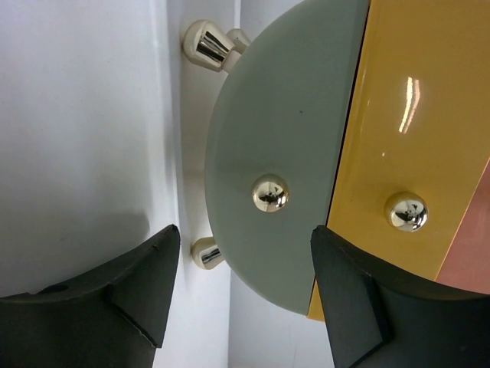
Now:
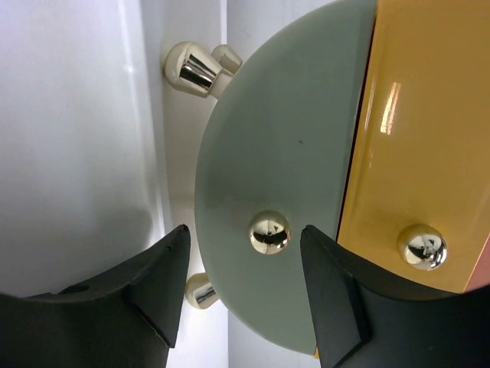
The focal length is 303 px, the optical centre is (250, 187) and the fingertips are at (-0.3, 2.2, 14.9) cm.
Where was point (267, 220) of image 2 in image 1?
[268, 181]
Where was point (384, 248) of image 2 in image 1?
[373, 212]
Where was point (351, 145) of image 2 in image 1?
[344, 123]
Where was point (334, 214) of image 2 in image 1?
[329, 183]
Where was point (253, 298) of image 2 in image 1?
[254, 255]
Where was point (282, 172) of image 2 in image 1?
[283, 139]
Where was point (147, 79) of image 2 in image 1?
[168, 52]
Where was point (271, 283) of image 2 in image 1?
[271, 240]
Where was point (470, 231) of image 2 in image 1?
[450, 197]
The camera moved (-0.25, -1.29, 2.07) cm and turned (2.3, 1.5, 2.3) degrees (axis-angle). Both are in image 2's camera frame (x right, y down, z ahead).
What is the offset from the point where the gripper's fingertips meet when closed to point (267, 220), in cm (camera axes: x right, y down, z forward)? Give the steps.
Same point in image 1: (268, 181)
Lens distortion: small
With the camera's turn undone = (268, 181) rotated by (-2.3, -1.5, -2.3) degrees = (260, 193)
Shift in y = 193 - 220 = -27 px
Pixels from centre = 193 - 187 = 6 px
Depth = (focal length · move down - pixels from centre · move ahead) / shift = (303 · (-1.29) - 6 · 2.07) / (-27) = (-390.87 - 12.42) / (-27) = -403.29 / (-27) = 14.9 cm
Right of the camera = (x - centre x) · depth / focal length = (267 - 250) · 14.9 / 303 = 0.8 cm
Down from the camera = (y - centre y) · depth / focal length = (220 - 187) · 14.9 / 303 = 1.6 cm
Offset = (right, down, depth) - fingertips = (0.8, 1.6, 14.9) - (-0.3, 2.2, 14.9) = (1.1, -0.6, 0.0) cm
If I closed now, would that point be between the fingertips? yes
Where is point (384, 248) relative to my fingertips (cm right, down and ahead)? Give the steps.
Same point in image 1: (373, 212)
Lens distortion: small
With the camera's turn undone = (373, 212) rotated by (-2.3, -1.5, -2.3) degrees = (365, 219)
Shift in y = 219 - 248 = -29 px
Pixels from centre = 219 - 187 = 32 px
Depth = (focal length · move down - pixels from centre · move ahead) / shift = (303 · (-1.29) - 32 · 2.07) / (-29) = (-390.87 - 66.24) / (-29) = -457.11 / (-29) = 15.8 cm
Right of the camera = (x - centre x) · depth / focal length = (384 - 250) · 15.8 / 303 = 7.0 cm
Down from the camera = (y - centre y) · depth / focal length = (248 - 187) · 15.8 / 303 = 3.2 cm
Offset = (right, down, depth) - fingertips = (7.0, 3.2, 15.8) - (-0.3, 2.2, 14.9) = (7.3, 1.0, 0.9) cm
If I closed now, would that point be between the fingertips? no
